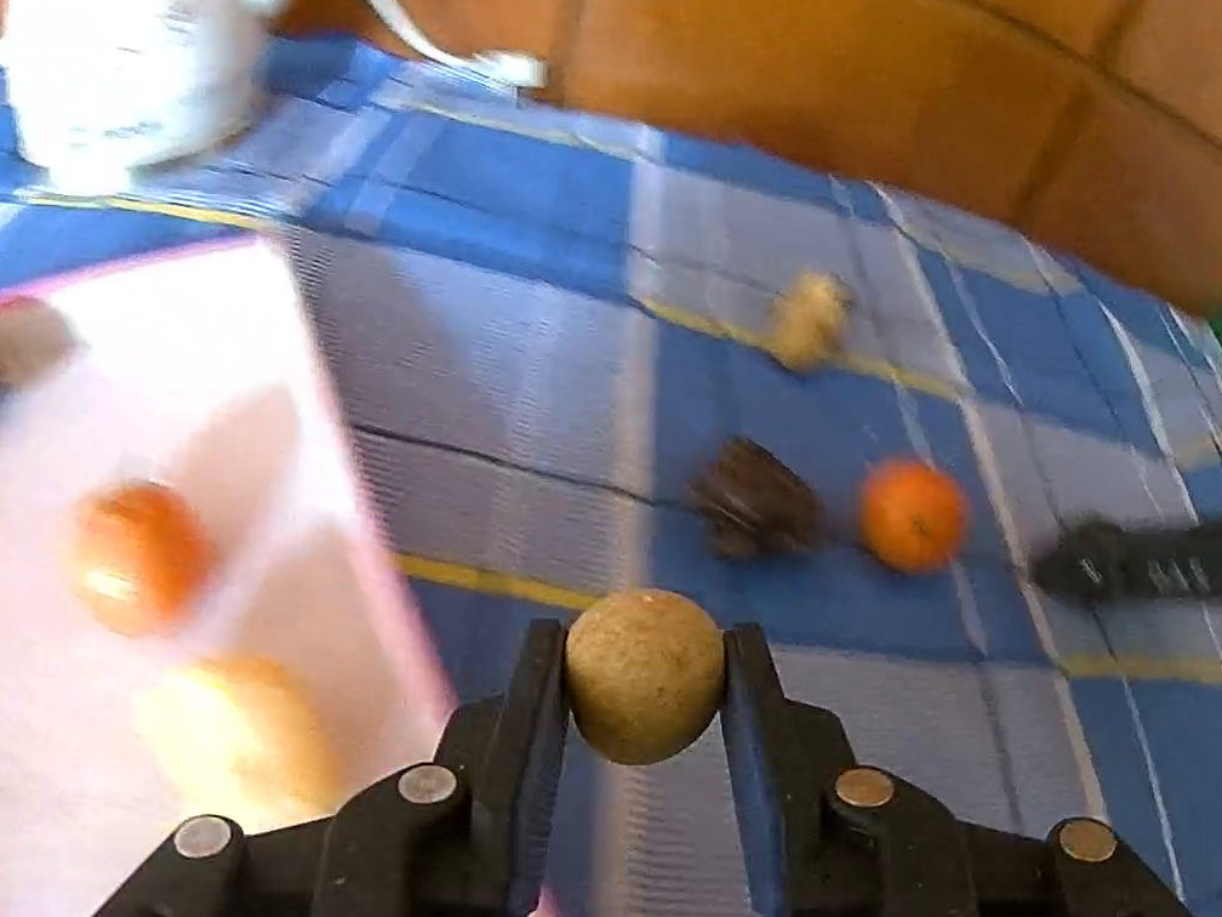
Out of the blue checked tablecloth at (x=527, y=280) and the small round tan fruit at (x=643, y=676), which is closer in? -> the small round tan fruit
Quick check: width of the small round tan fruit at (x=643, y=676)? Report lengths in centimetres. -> 2.4 centimetres
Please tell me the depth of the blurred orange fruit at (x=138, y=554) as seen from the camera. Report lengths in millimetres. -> 152 millimetres
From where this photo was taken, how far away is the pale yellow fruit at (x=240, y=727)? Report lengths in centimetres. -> 13.7 centimetres
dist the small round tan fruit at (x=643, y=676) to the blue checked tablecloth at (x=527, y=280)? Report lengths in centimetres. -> 24.6 centimetres
